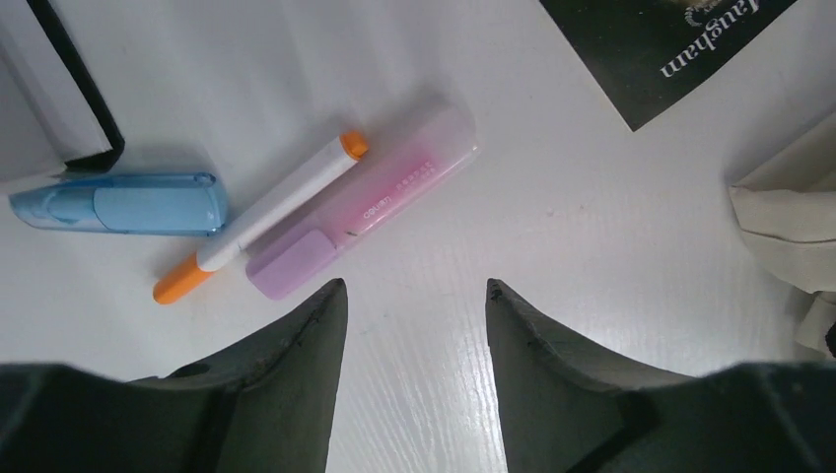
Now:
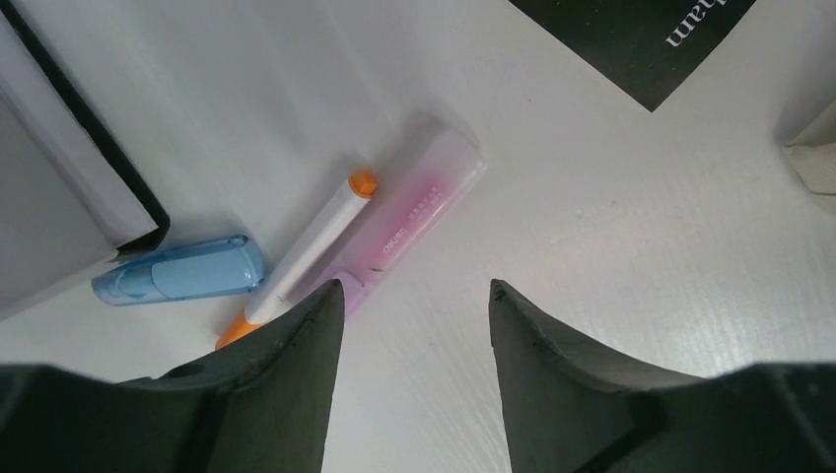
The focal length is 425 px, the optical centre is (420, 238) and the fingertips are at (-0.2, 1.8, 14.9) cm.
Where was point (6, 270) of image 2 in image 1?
out of view
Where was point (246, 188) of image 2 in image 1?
[224, 125]
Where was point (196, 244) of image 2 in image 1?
[154, 175]
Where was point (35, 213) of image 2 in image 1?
out of view
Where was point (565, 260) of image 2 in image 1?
[528, 253]
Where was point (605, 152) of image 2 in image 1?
[586, 159]
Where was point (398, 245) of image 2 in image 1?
[379, 213]
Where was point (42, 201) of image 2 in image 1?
out of view
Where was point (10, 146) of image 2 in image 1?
out of view
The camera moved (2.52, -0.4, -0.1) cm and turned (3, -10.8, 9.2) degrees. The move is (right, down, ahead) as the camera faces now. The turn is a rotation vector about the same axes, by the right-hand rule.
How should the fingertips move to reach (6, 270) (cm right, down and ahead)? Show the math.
Same point in image 1: out of view, so can't triangulate
Depth ≈ 17.6 cm
Right of the camera ≈ -17.3 cm
Down from the camera ≈ 1.3 cm
From the fingertips = (right, down, depth) - fingertips = (-17.3, 1.3, 17.6) - (-0.2, 1.8, 14.9) = (-17.1, -0.5, 2.7) cm
Would the fingertips close on that exact spot? no
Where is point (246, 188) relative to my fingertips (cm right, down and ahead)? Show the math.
Same point in image 1: (224, 125)
Lens distortion: small
Without the rotation = (224, 125) rotated by (-3, 10.8, -9.2) degrees = (303, 179)
Shift in x = 303 - 246 = 57 px
Pixels from centre = 303 - 420 = -117 px
Depth = (focal length * move right - pixels from centre * move ahead) / shift = (425 * 2.52 - (-117) * (-0.1)) / 57 = (1071 - 11.7) / 57 = 1059.3 / 57 = 18.6 cm
Right of the camera = (x - centre x) * depth / focal length = (246 - 420) * 18.6 / 425 = -7.6 cm
Down from the camera = (y - centre y) * depth / focal length = (188 - 238) * 18.6 / 425 = -2.2 cm
From the fingertips = (right, down, depth) - fingertips = (-7.6, -2.2, 18.6) - (-0.2, 1.8, 14.9) = (-7.4, -4.0, 3.7) cm
Would the fingertips close on that exact spot? no
